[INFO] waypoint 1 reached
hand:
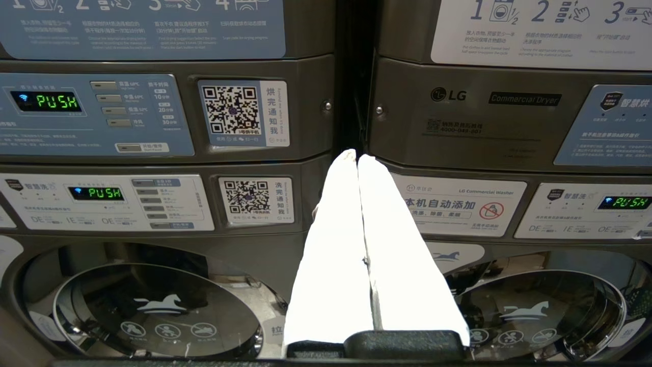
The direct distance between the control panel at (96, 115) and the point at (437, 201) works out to 450mm.
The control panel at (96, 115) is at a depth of 396mm.
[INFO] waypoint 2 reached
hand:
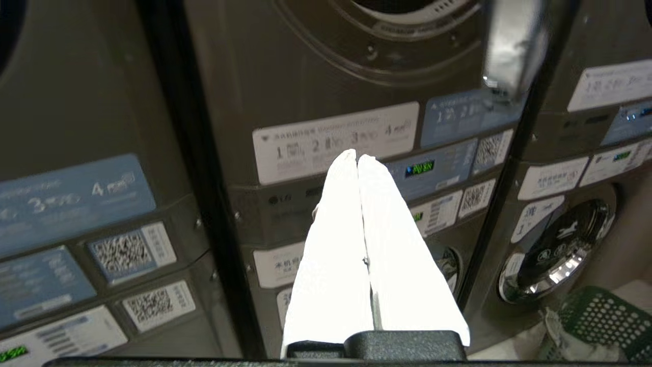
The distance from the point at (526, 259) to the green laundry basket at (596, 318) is 492mm.
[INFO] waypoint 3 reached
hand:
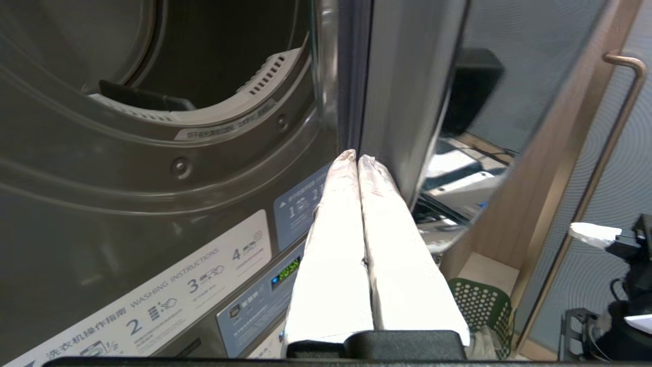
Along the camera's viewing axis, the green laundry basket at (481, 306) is 1431mm out.
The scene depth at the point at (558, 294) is 1153mm.
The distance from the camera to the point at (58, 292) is 283mm.
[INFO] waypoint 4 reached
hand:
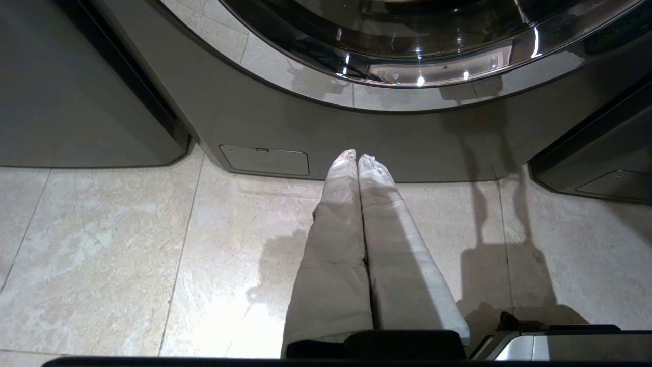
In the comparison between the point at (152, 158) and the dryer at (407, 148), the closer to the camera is the dryer at (407, 148).
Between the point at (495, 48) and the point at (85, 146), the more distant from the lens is the point at (85, 146).
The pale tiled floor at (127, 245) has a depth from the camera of 712mm.
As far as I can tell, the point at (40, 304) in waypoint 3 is 274mm from the camera.
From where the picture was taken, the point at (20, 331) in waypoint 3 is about 268mm away.
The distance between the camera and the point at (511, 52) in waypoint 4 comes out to 371mm.
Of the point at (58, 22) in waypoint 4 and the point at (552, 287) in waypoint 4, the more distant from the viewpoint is the point at (552, 287) in waypoint 4.
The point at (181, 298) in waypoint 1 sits 667mm from the camera.
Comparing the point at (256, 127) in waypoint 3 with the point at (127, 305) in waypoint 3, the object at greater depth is the point at (256, 127) in waypoint 3.
